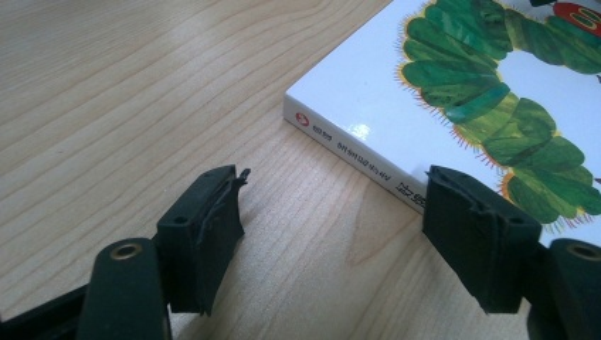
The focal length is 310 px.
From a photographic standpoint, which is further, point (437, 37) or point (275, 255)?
point (437, 37)

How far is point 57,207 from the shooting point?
105mm

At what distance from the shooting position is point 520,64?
0.459 feet

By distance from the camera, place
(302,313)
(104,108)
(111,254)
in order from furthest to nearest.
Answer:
(104,108) → (302,313) → (111,254)

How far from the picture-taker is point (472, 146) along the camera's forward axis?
115 millimetres

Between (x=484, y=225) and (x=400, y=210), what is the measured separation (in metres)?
0.05

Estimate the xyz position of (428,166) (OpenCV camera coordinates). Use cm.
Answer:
(4.5, -0.1, 10.9)

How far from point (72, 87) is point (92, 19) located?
44mm

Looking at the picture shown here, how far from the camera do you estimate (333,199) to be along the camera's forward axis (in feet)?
0.38

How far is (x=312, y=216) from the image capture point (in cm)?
11.3

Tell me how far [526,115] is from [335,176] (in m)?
0.08

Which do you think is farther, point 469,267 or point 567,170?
point 567,170

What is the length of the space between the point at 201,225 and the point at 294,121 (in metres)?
0.07

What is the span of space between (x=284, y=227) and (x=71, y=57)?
0.403ft

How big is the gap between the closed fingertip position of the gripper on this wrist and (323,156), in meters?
0.02

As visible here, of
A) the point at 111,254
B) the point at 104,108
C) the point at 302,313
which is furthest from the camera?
the point at 104,108

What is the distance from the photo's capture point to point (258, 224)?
109 millimetres

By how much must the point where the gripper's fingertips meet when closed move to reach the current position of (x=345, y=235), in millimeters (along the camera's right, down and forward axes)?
(6, 16, -3)

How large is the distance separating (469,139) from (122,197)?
0.13m

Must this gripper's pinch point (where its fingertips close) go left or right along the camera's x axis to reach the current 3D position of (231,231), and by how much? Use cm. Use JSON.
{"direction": "left", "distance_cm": 2.9}

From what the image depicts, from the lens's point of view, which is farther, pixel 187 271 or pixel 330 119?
pixel 330 119

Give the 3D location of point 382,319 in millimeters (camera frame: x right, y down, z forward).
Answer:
(26, 48, 99)

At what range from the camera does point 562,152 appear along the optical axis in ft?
0.39

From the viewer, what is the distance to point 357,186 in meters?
0.12

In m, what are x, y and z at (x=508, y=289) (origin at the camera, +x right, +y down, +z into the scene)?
(0.046, 0.027, 0.068)

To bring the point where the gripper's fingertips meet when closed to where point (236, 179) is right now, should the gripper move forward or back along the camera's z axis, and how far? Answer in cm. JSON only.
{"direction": "back", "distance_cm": 2.6}

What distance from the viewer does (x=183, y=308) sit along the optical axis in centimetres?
6.8
